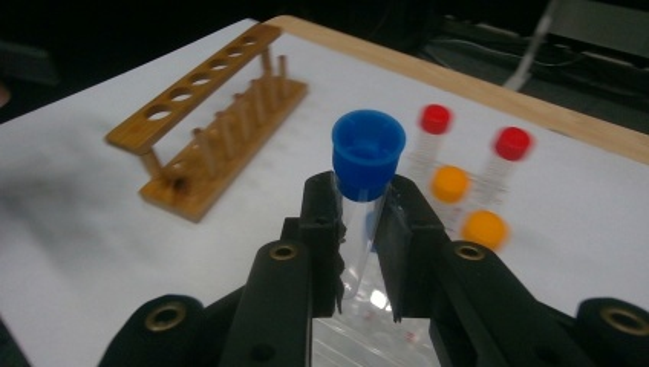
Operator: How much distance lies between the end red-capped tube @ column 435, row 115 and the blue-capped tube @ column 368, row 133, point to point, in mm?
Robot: That's roughly 169 millimetres.
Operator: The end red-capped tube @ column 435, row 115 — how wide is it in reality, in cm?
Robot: Close to 1.8 centimetres.
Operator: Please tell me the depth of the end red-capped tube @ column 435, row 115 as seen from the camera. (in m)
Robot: Close to 0.217 metres.
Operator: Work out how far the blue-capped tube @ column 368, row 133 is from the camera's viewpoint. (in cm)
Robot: The blue-capped tube @ column 368, row 133 sits about 6.4 centimetres away.
